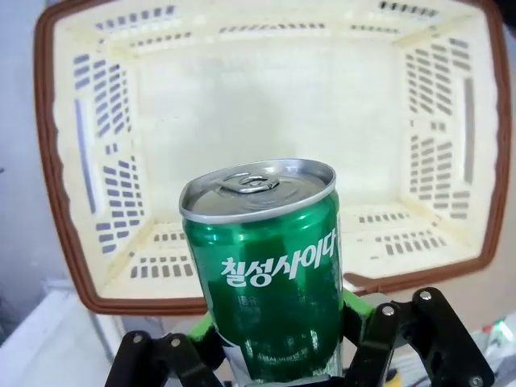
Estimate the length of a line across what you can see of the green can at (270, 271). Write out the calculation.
Physical span ≈ 5.0 cm
Edges: (199, 280), (341, 264)
Span in pixels = √((341 - 199)² + (280 - 264)²) = 143 px
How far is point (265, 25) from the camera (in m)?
0.28
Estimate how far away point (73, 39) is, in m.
0.19
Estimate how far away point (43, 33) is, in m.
0.15
